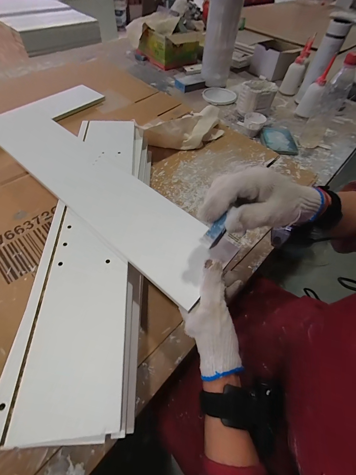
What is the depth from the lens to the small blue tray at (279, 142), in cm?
67.3
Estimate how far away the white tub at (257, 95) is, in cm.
72.9
